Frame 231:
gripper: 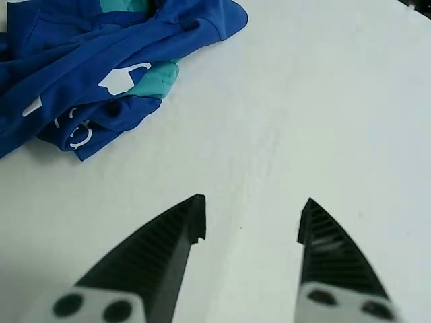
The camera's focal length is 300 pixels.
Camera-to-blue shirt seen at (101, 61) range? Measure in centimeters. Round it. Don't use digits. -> Twenty-one centimetres.
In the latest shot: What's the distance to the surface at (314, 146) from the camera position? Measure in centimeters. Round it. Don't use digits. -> Thirty-three centimetres.
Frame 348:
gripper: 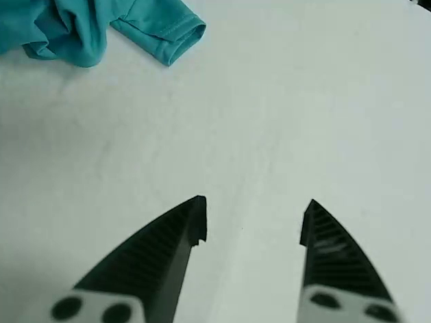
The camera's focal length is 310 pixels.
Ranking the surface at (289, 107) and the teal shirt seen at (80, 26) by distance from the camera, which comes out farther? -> The surface at (289, 107).
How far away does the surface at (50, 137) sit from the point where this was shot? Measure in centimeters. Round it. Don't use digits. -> Twenty-five centimetres.
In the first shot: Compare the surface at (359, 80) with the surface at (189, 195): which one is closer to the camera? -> The surface at (189, 195).
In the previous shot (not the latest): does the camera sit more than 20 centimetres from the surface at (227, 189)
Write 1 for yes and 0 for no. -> 1
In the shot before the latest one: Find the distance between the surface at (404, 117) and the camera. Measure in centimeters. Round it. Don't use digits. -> Thirty-nine centimetres.
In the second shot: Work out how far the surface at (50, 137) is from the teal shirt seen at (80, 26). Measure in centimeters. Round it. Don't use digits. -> Nine centimetres.
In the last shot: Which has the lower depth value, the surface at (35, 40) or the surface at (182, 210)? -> The surface at (182, 210).
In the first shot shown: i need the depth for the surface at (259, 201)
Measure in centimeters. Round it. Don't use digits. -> Thirty centimetres.
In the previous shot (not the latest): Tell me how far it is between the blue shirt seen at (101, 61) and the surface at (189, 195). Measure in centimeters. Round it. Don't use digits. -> Thirteen centimetres.
